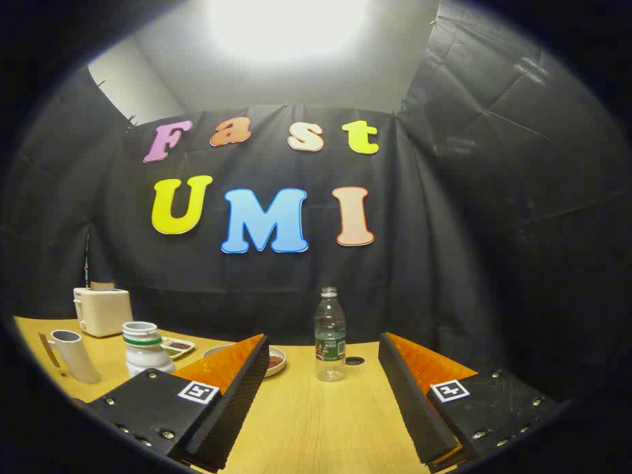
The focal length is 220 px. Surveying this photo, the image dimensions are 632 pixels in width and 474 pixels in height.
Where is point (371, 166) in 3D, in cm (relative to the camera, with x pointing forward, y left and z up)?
(97.9, -25.4, 38.2)

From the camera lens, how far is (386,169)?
0.969 meters

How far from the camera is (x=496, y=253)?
51.9cm

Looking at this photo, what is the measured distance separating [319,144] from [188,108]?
175.0cm

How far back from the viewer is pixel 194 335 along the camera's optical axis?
73.2 centimetres

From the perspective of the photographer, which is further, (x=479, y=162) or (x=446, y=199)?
(x=446, y=199)

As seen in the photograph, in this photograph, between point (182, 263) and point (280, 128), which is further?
point (280, 128)

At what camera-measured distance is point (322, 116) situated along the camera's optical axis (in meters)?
1.063

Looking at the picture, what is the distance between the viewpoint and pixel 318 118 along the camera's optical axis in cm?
105.6

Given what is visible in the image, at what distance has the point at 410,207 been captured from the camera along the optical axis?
2.830ft

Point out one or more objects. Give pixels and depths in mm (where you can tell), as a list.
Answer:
- cup (72, 354)
- wooden table (308, 418)
- clear bottle (329, 336)
- bowl (275, 360): 403 mm
- dark cap (355, 360): 423 mm

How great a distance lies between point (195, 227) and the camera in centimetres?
86.0

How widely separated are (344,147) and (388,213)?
16.95 inches

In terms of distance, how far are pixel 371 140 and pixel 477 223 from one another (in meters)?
0.710

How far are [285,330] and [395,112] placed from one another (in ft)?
4.849

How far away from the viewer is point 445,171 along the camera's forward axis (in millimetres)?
739

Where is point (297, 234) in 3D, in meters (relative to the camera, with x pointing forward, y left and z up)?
(0.863, 0.071, 0.011)

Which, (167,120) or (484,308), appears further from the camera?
(167,120)
